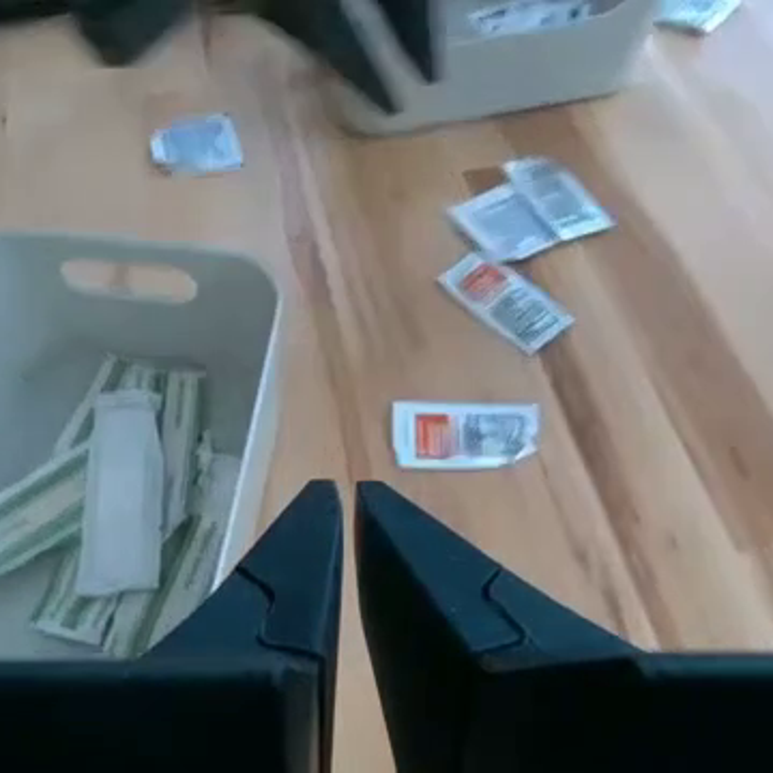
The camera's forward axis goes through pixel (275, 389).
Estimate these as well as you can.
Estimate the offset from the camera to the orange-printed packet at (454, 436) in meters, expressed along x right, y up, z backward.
(0.073, -0.022, -0.306)
